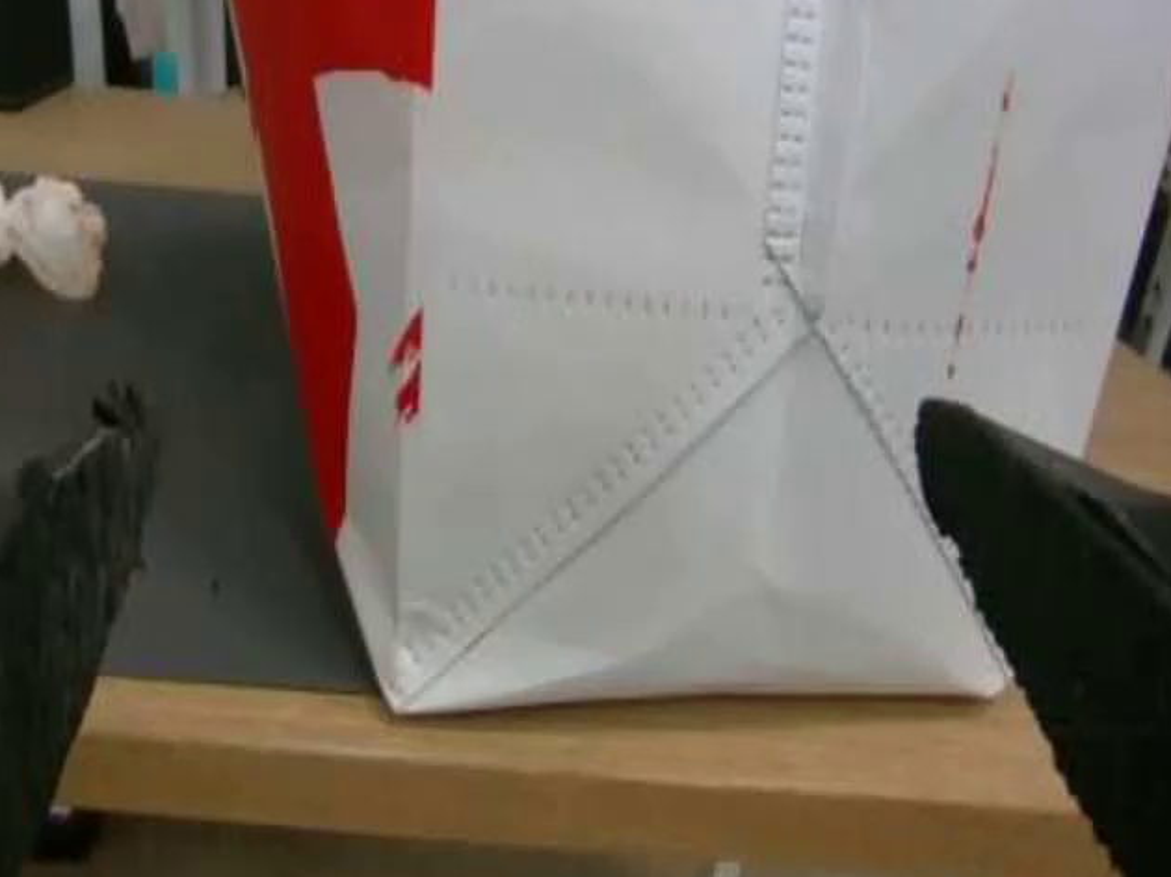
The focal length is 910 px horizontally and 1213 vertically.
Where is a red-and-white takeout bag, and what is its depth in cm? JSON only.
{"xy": [692, 222], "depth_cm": 22.9}
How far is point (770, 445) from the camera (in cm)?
24.4
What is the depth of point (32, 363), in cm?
41.4
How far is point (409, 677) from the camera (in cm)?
25.9
